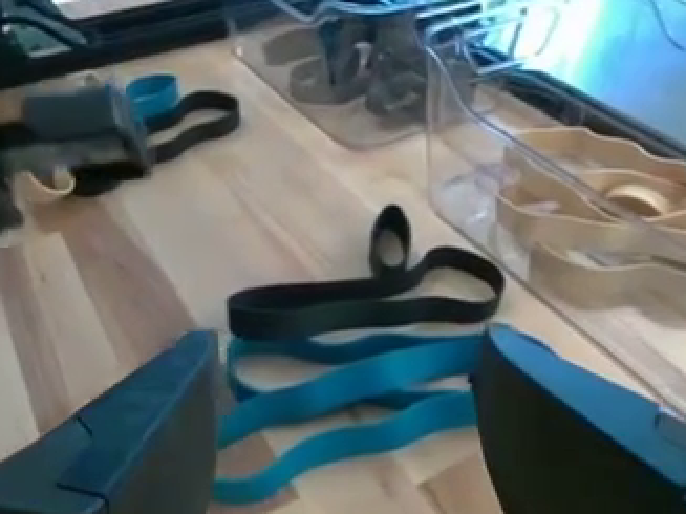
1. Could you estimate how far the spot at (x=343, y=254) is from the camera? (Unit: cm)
From the lens, the spot at (x=343, y=254) is about 39.7 cm away.
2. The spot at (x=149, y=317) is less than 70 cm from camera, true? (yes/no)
yes
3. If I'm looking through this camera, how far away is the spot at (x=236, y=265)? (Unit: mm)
The spot at (x=236, y=265) lies at roughly 387 mm from the camera.
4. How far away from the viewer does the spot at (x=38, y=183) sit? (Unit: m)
The spot at (x=38, y=183) is at a depth of 0.417 m.
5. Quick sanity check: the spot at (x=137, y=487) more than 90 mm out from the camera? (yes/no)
no
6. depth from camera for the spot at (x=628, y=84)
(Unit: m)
From the viewpoint of this photo, the spot at (x=628, y=84) is 2.505 m away.
